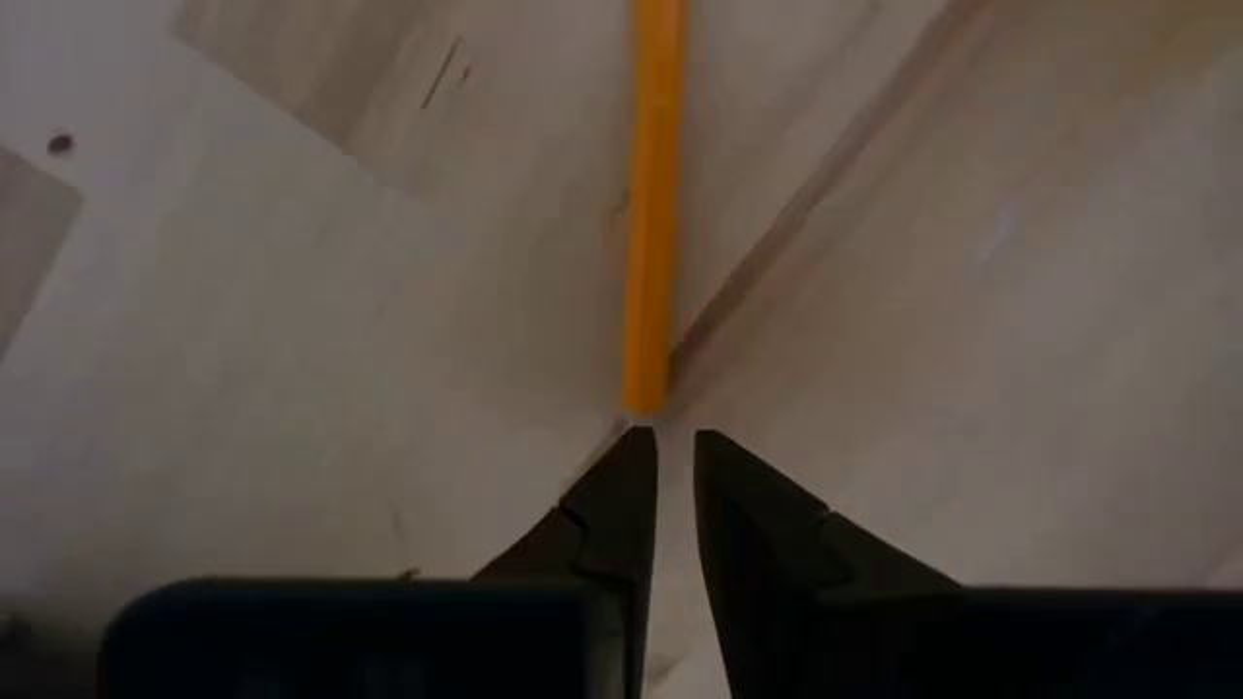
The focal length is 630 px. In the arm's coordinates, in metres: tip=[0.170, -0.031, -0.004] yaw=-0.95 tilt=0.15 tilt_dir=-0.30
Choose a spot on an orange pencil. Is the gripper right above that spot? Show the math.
Orange pencil: at (667, 51)
Where the gripper would land: (671, 439)
Error right in the image ≈ -0.003 m
Error up in the image ≈ 0.067 m
Image right, in the arm's axes = (cos(yaw), sin(yaw)) = (cos(-0.95), sin(-0.95)) = (0.582, -0.813)
Image up, in the arm's axes = (-sin(yaw), cos(yaw)) = (0.813, 0.582)
Move = error right * image right + error up * image up = -0.003 * (0.582, -0.813) + 0.067 * (0.813, 0.582) = (0.053, 0.041) m
New position = tip + move = (0.170, -0.031) + (0.053, 0.041) = (0.223, 0.010) m
Length of the move = sqrt(0.053^2 + 0.041^2) = 0.067 m
Lined up (within 0.02 m)? 0.067 >= 0.02, so no
